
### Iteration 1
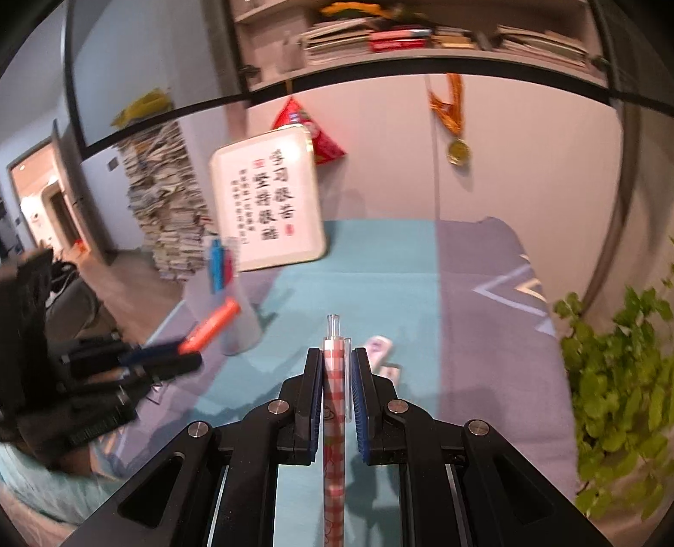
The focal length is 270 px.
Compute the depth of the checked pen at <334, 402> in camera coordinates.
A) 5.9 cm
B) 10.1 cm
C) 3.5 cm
B
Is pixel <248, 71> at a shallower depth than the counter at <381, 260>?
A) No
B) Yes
A
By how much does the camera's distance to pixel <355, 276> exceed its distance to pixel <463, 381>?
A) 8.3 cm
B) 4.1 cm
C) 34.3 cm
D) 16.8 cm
D

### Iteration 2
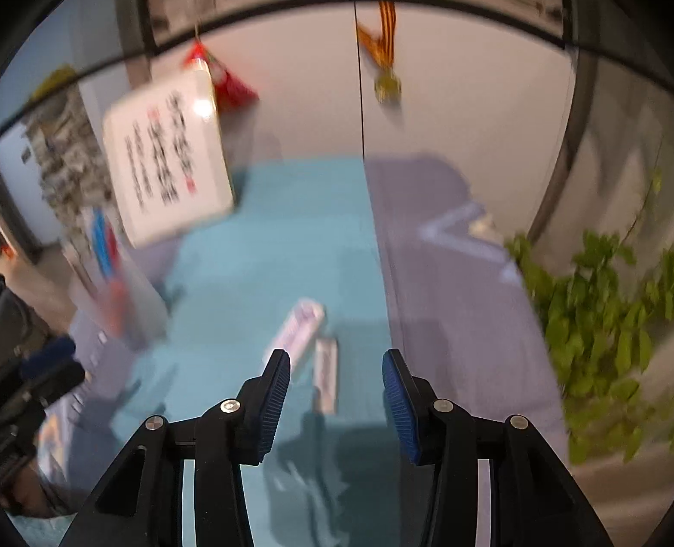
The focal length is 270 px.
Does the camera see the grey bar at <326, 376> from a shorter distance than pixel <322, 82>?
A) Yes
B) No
A
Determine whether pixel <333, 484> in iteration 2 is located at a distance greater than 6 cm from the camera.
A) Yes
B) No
A
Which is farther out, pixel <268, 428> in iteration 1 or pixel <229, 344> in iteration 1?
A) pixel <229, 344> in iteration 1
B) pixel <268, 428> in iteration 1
A
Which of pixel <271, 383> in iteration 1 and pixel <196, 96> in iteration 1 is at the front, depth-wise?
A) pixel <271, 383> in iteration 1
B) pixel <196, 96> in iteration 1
A
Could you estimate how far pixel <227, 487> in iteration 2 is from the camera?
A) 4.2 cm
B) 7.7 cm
A
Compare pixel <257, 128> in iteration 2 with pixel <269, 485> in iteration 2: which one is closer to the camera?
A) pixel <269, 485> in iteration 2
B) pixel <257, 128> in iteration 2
A
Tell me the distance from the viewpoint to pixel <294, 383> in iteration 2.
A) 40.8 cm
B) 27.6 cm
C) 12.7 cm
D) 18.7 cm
D
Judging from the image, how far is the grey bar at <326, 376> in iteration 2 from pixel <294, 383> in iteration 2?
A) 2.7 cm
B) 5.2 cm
A
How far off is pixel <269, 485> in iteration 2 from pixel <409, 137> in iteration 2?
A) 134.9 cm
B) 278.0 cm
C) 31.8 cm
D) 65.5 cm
D
